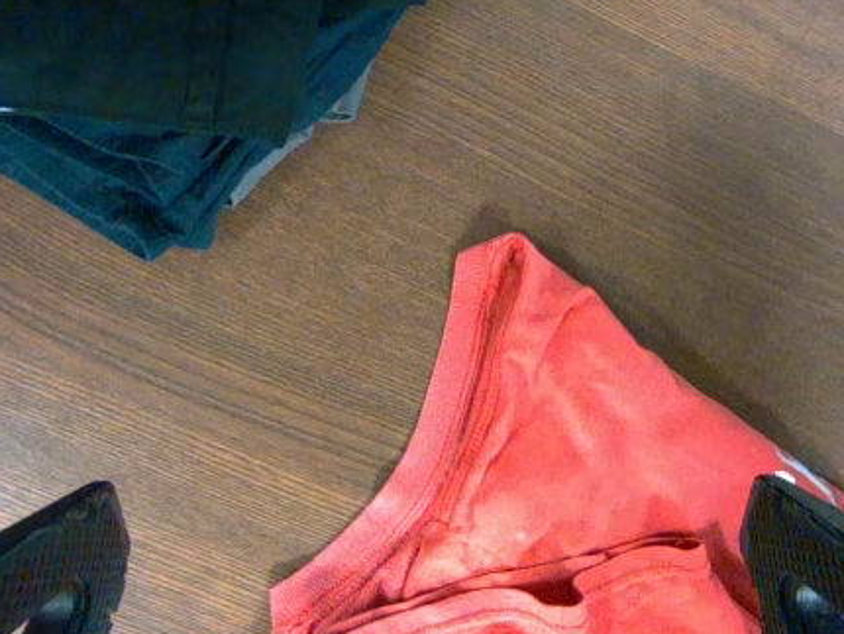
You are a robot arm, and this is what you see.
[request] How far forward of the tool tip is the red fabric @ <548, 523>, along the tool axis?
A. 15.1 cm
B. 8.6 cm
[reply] A
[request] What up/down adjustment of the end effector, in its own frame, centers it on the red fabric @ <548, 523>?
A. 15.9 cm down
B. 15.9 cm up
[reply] A
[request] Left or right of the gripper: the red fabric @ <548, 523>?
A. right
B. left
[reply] A
